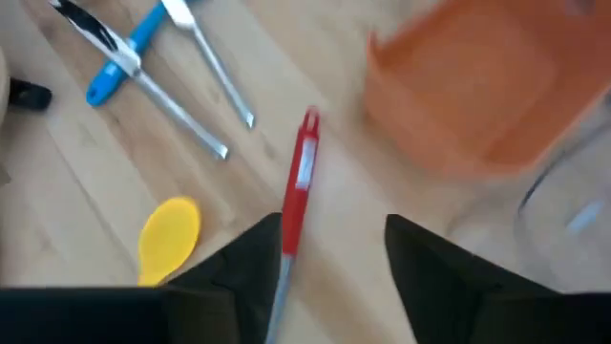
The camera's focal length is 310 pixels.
For alignment with the red spoon at (293, 206), the direction of travel is left.
To be level with the red spoon at (293, 206), the gripper must still advance 128 mm.
